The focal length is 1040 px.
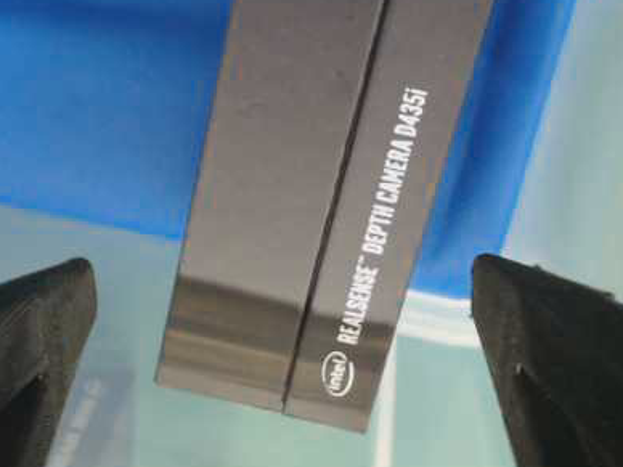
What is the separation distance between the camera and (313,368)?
0.24 m

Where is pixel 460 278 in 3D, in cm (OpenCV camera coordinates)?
(4.6, 1.4, 32.8)

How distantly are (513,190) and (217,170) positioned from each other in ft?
0.39

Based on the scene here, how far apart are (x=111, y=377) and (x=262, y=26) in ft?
0.38

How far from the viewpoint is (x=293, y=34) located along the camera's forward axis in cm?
21.6

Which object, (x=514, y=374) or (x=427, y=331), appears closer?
(x=514, y=374)

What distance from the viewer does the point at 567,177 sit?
0.934 ft

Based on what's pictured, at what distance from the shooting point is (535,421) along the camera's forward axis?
0.13 m

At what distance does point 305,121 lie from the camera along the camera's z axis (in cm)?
22.2

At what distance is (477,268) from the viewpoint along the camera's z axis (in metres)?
0.16

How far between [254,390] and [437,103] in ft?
0.26

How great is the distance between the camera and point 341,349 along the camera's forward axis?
24.0 centimetres

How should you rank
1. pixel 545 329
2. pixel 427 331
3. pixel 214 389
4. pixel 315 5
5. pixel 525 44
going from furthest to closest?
pixel 427 331
pixel 525 44
pixel 214 389
pixel 315 5
pixel 545 329

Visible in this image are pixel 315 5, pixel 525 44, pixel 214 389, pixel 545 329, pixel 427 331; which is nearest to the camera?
pixel 545 329

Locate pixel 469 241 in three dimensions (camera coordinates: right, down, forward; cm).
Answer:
(4.9, 0.2, 32.2)

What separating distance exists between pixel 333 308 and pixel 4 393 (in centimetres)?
12.0

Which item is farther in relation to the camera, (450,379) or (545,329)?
(450,379)

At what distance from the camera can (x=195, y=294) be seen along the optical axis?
237mm

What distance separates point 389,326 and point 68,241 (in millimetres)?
133

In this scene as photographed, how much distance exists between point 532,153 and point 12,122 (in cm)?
15.5

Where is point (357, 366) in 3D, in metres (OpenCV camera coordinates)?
(0.011, 0.031, 0.241)

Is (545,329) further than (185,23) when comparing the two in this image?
No

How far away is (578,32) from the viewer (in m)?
0.29
